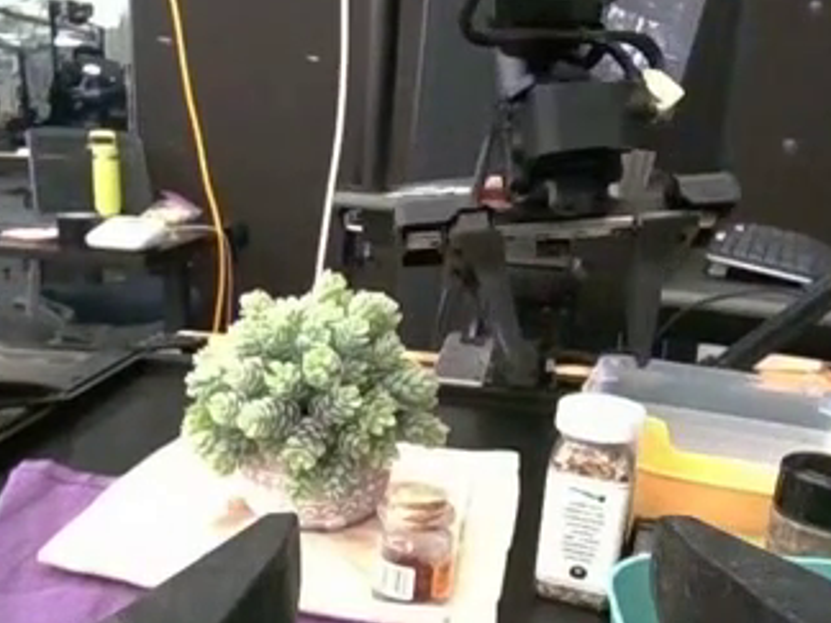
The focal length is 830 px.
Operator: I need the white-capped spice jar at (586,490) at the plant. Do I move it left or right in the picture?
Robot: left
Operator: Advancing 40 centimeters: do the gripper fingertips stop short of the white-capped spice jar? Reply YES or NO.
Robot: NO
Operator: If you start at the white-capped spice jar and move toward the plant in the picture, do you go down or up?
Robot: up
